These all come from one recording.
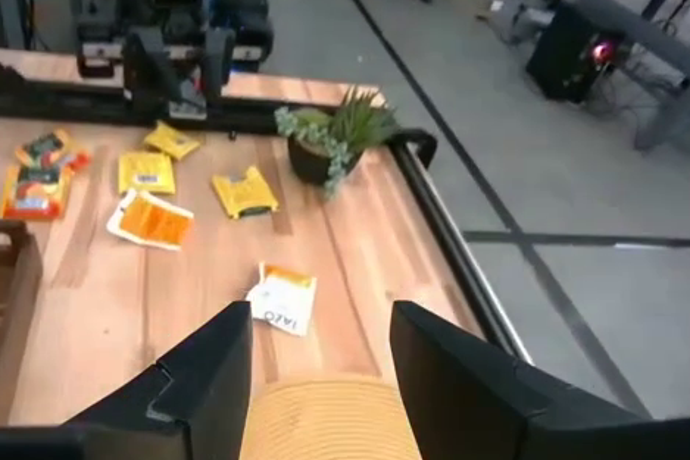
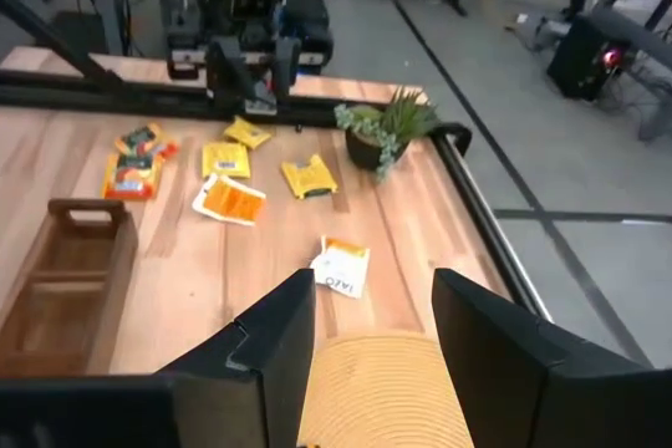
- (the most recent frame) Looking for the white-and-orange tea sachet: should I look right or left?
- left
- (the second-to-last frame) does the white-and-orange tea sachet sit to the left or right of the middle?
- left
